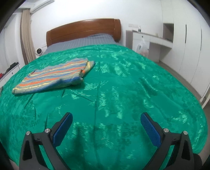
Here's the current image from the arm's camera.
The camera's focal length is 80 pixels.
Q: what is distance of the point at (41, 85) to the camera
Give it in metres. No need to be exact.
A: 0.21 metres
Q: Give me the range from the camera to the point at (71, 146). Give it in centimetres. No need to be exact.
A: 10 centimetres
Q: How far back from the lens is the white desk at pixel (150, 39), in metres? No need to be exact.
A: 1.25 metres
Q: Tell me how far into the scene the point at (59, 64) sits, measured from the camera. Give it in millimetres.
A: 411 millimetres
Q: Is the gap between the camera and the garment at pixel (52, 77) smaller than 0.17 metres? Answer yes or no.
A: no
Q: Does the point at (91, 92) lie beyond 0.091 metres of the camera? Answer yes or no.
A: yes
